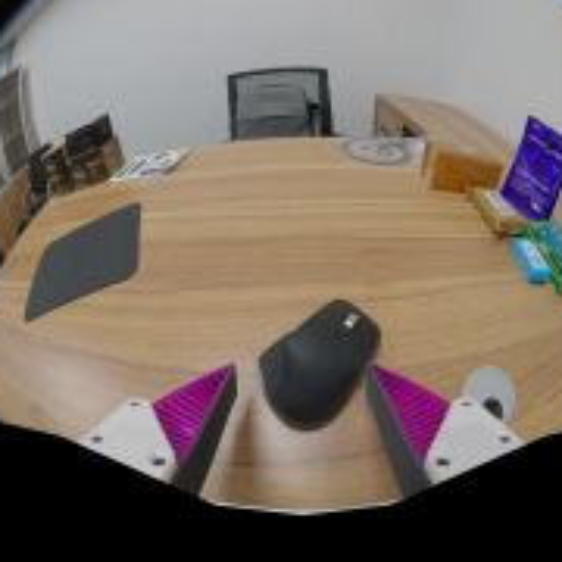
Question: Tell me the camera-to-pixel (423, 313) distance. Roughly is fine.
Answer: 25 centimeters

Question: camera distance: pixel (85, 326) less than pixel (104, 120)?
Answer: Yes

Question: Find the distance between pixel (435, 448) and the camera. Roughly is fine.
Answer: 7 centimeters

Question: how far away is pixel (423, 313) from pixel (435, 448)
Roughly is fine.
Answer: 21 centimeters

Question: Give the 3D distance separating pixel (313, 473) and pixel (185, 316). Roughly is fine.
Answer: 20 centimeters

